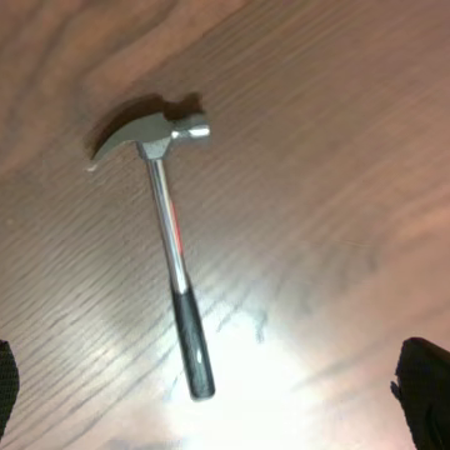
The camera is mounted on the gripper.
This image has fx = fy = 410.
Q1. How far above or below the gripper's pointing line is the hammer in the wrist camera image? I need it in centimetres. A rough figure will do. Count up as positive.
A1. +3

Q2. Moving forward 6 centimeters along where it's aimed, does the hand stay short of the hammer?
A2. Yes

